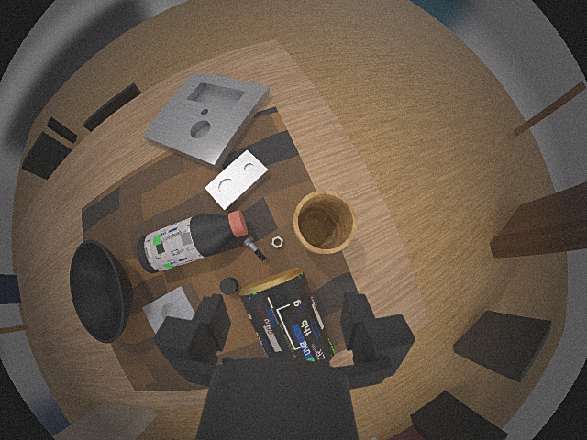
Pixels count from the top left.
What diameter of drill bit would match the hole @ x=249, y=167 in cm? ~1.4 cm
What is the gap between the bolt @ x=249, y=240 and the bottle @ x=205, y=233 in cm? ~0.6 cm
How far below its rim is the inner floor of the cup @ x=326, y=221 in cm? ~7.9 cm
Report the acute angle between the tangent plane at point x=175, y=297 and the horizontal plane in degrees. ~0 deg
